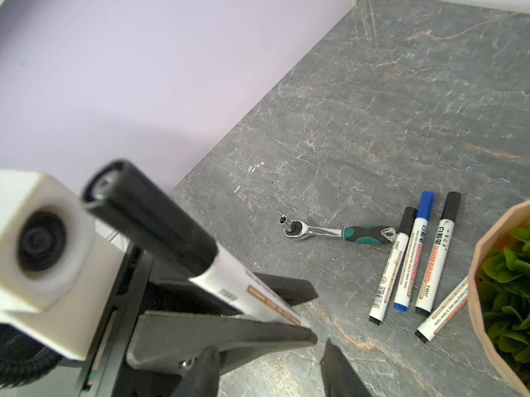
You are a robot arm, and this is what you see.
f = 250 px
Input: In the camera's frame, what displacement brings the black cap at (452, 200) to where the ratchet wrench at (370, 235) is? Give left/right, up/down and forward/back.
1. 8.6 cm left, then 3.9 cm down, then 2.3 cm forward
2. 8.6 cm left, then 3.9 cm up, then 2.3 cm forward
3. 8.6 cm right, then 3.9 cm down, then 2.3 cm forward
4. 8.6 cm right, then 3.9 cm up, then 2.3 cm forward
Output: 1
Input: Which horizontal side of the robot's hand does the blue cap at (427, 197) occupy in the photo?
1. left
2. right
Output: 2
